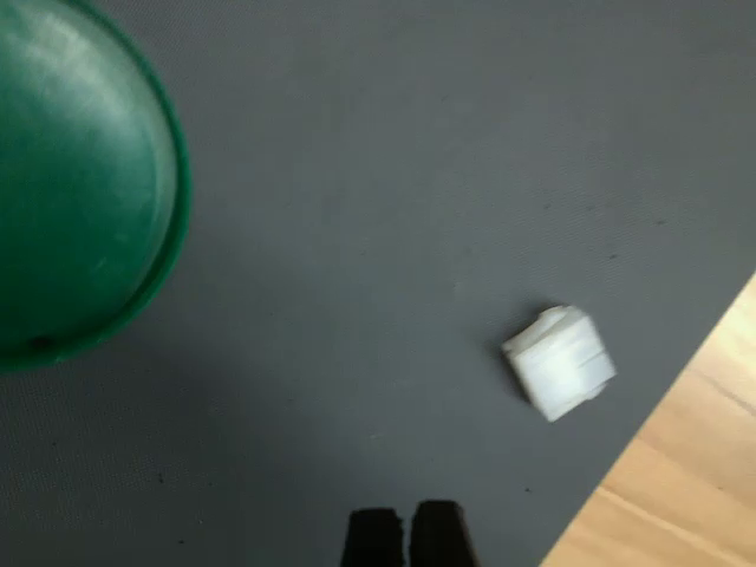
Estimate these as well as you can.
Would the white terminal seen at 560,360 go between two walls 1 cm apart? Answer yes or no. no
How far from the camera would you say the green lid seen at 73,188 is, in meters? I'd estimate 0.167 m.
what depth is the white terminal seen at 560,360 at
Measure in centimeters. I'd say 20.7 cm.
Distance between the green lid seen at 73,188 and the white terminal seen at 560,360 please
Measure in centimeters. It comes to 13.6 cm.
